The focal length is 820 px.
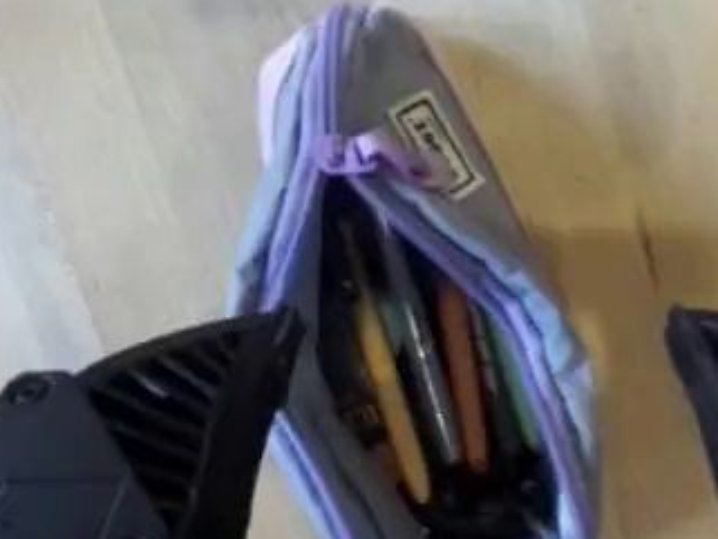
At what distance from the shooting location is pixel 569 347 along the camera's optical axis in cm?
25.4

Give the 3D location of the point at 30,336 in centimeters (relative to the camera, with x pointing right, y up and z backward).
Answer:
(-13.3, -2.8, -35.8)

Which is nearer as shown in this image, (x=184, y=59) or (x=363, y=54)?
(x=363, y=54)

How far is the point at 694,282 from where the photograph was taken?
338 millimetres

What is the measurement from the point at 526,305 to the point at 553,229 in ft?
0.299

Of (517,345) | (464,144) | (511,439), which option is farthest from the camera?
(511,439)

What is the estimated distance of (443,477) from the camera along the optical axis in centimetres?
32.1

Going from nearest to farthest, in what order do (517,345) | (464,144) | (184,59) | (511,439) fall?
(517,345) → (464,144) → (511,439) → (184,59)

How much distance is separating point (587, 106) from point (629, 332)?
0.324ft

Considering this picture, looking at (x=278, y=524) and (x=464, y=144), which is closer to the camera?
(x=464, y=144)

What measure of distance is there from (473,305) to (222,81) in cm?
13.8

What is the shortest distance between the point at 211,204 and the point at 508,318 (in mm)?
146

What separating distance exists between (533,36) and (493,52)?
0.060 feet

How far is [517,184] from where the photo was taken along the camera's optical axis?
341 mm

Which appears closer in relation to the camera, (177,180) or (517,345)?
(517,345)

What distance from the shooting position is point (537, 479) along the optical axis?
305 millimetres

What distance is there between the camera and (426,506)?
320mm

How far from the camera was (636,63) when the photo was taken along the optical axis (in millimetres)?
334

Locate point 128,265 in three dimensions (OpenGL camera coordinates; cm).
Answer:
(-9.3, 0.2, -35.4)

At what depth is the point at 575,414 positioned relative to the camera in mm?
258

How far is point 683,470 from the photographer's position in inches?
13.52

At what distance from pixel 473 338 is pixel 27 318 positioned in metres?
0.183

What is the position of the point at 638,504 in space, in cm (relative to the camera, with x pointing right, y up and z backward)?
(12.2, -10.4, -34.5)
